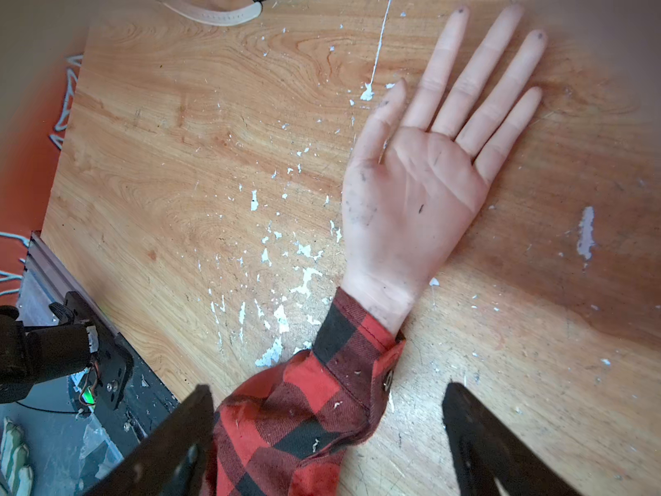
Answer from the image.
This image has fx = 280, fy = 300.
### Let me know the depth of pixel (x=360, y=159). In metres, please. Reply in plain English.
From the lens, pixel (x=360, y=159) is about 0.176 m away.

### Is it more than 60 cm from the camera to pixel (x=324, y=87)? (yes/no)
no

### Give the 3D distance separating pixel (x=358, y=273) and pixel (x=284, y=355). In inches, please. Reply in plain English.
The estimated distance from pixel (x=284, y=355) to pixel (x=358, y=273) is 4.7 in.

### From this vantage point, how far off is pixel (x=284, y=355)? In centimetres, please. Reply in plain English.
From the viewpoint of this photo, pixel (x=284, y=355) is 25.3 cm away.

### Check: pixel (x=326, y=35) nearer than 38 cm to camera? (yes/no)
yes

